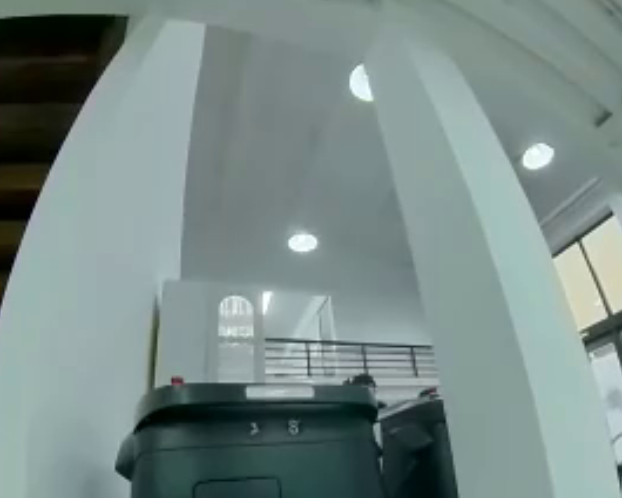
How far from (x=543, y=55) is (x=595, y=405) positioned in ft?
5.89

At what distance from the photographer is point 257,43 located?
386.0cm

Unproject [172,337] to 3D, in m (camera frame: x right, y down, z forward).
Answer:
(-0.668, 0.391, 1.634)

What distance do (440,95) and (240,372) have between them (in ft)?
4.56

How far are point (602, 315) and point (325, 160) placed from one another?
4.75 meters

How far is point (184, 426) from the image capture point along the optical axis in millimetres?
578

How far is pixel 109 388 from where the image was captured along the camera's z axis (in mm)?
892

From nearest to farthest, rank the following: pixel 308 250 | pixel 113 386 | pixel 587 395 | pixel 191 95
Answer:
pixel 587 395, pixel 113 386, pixel 191 95, pixel 308 250

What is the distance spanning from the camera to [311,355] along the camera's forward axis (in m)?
5.33

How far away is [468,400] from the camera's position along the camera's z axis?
60.0 cm

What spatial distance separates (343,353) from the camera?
5.53 m

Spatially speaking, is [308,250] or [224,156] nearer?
[224,156]

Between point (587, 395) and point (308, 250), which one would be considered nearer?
point (587, 395)

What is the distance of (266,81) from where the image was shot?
4147 millimetres

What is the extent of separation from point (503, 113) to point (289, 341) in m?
4.37

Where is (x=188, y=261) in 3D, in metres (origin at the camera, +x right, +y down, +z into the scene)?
(-1.931, 0.151, 5.686)

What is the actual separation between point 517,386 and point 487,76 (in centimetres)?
157.2

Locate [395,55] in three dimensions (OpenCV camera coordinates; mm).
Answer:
(255, -642, 1150)

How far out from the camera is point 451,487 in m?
0.77

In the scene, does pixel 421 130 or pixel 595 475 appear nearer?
pixel 595 475

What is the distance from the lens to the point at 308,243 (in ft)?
18.45

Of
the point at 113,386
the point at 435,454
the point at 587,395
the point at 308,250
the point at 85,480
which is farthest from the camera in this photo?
the point at 308,250

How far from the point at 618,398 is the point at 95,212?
643.5 cm
